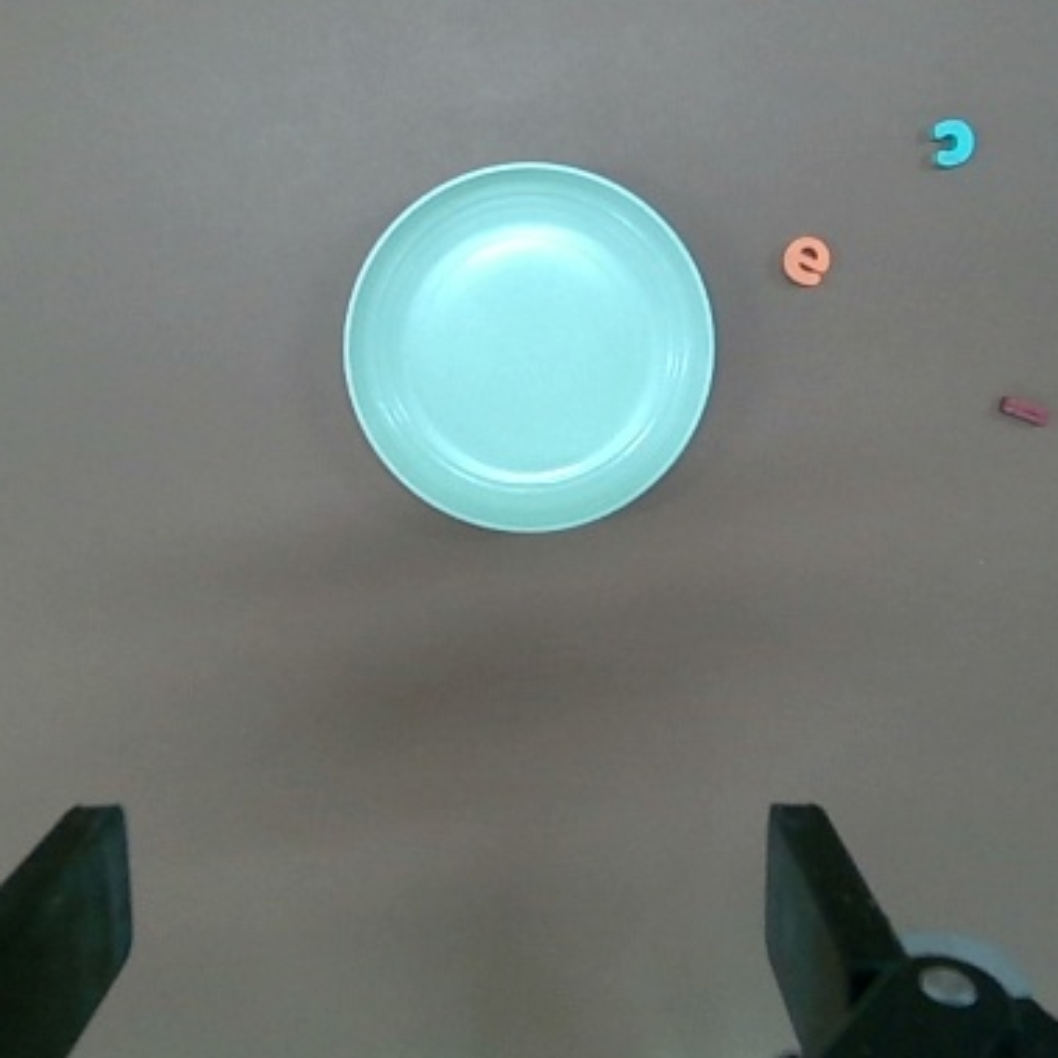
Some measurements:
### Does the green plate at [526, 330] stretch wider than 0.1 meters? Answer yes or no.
yes

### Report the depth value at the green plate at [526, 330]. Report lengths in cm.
Depth: 59.5 centimeters.

